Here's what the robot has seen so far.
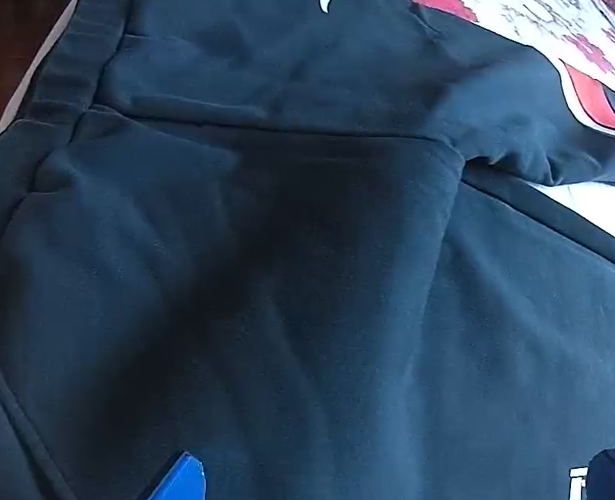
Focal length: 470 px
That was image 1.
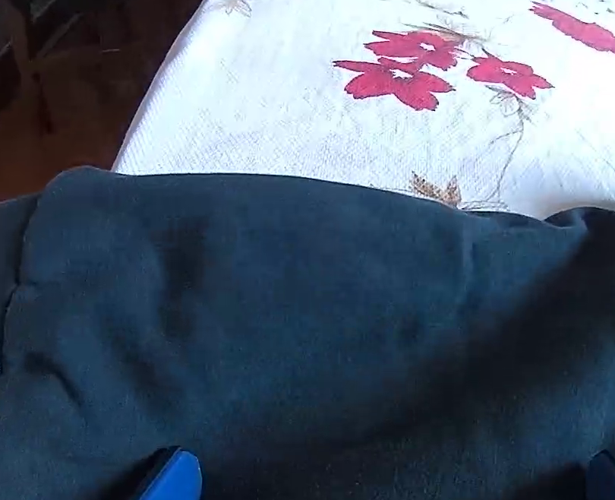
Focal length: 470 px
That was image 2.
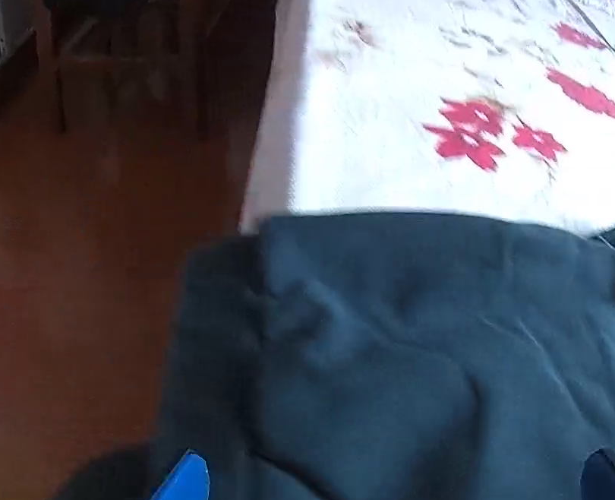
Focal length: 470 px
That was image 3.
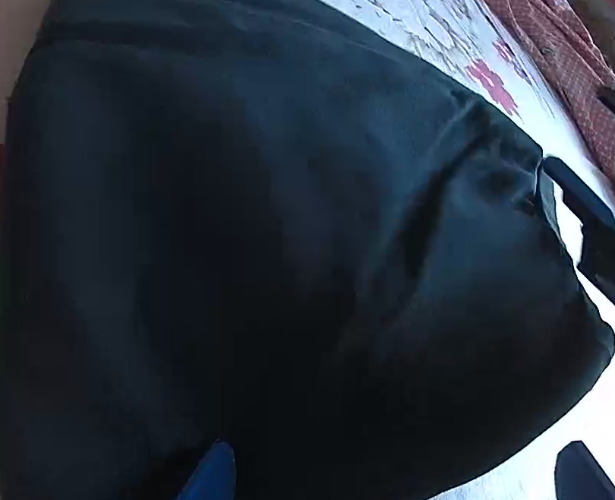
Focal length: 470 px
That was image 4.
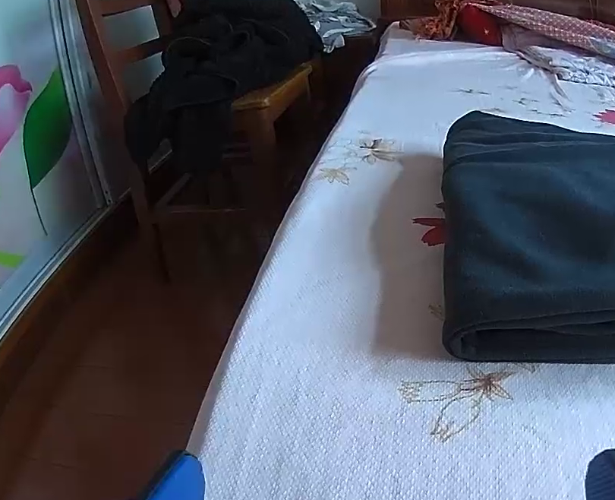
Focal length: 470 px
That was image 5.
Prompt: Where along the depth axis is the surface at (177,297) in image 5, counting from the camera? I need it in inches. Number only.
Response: 48.0

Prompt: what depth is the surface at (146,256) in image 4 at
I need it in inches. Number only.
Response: 5.2

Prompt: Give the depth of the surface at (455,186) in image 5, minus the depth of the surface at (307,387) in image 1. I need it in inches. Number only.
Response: 5.2

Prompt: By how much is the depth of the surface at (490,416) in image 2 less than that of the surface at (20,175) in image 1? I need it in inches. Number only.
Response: 2.7

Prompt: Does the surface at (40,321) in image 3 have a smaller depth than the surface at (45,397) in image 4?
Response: Nope

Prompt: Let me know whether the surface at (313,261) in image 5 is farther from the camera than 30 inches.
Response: Nope

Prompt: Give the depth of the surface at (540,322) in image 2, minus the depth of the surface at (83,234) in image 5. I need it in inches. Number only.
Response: -47.0

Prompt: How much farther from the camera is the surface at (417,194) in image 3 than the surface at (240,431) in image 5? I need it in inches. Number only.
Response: 2.4

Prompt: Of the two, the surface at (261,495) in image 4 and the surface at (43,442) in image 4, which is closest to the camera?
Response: surface at (43,442) in image 4

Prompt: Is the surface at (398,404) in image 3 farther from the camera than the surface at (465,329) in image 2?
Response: Yep

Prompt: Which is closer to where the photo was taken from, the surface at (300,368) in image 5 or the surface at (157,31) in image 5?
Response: surface at (300,368) in image 5

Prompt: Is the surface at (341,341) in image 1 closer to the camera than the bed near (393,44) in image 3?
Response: Yep

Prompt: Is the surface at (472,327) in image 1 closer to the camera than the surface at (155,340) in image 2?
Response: Nope

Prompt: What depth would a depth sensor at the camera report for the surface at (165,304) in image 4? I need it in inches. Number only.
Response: 5.1

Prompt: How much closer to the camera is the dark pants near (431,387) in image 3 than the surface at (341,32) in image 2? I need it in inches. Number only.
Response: 3.8

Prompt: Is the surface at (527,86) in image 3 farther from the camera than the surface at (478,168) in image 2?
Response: Yep

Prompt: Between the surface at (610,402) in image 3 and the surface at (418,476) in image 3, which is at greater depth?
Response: surface at (610,402) in image 3

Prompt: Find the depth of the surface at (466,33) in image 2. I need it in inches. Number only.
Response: 10.8

